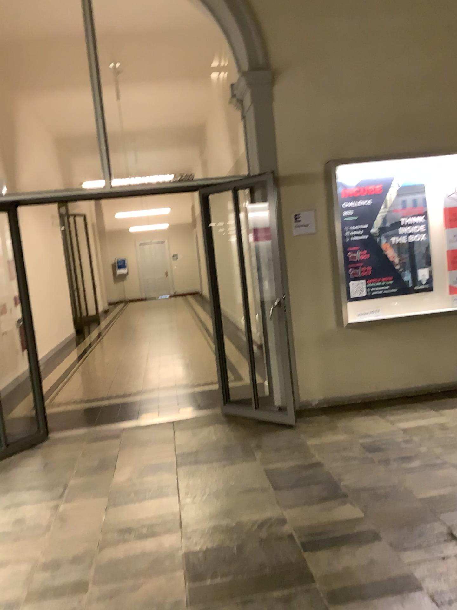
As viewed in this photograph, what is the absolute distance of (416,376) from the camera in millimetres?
4859

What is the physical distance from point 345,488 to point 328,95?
3312 millimetres

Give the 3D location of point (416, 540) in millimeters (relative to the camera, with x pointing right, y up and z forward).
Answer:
(934, -1197, 2504)

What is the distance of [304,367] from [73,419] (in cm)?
226

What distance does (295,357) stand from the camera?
4.67 metres

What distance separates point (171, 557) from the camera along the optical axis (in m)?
2.57

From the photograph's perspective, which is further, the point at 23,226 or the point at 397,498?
the point at 23,226

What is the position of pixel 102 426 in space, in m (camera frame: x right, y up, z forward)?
(-1.15, -1.18, 4.67)

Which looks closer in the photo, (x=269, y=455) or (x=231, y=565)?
(x=231, y=565)

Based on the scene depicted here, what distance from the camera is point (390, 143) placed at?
4637 millimetres

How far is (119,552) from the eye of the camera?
2.65 m

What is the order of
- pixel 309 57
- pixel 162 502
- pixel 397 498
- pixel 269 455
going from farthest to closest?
pixel 309 57
pixel 269 455
pixel 162 502
pixel 397 498

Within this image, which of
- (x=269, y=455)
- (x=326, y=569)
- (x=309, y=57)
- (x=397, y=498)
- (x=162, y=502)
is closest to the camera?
(x=326, y=569)

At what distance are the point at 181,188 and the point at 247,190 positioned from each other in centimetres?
63

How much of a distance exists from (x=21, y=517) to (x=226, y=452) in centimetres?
146

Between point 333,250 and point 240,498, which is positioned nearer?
point 240,498

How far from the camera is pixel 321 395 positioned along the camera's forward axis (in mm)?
4750

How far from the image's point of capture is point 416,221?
4676 millimetres

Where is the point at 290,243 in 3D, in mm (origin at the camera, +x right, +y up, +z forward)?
(581, 510, 4680)

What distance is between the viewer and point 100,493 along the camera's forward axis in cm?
337

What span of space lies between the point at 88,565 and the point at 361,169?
3724 mm

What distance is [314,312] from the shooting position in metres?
4.65

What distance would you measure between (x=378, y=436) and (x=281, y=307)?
51.9 inches
